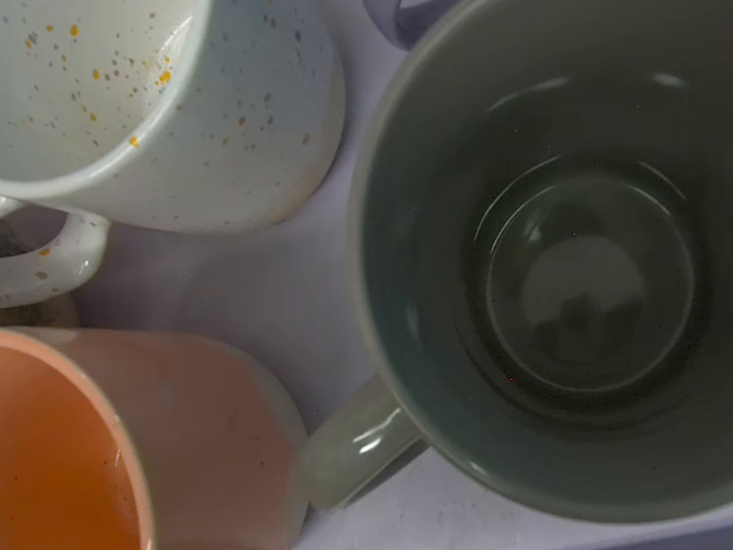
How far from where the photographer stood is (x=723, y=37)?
9.2 centimetres

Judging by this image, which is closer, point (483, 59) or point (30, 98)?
point (483, 59)

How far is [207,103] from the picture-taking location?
14.2 centimetres

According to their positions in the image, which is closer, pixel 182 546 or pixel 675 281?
pixel 182 546

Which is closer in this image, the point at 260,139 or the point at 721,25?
the point at 721,25

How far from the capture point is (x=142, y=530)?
129mm

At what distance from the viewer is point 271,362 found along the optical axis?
227 millimetres

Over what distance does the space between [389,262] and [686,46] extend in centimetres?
6.2

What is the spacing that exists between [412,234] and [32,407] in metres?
0.132

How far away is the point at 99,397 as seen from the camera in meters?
0.135

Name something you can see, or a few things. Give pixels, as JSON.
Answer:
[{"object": "grey cup", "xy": [622, 222]}]

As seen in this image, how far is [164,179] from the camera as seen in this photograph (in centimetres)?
15.2

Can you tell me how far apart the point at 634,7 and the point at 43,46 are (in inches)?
6.86

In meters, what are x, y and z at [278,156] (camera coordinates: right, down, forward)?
(-0.023, -0.030, 0.176)

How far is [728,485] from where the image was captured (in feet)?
0.250

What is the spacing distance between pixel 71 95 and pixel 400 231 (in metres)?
0.143

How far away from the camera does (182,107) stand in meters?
0.138

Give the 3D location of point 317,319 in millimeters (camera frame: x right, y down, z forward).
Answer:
(-16, 16, 222)
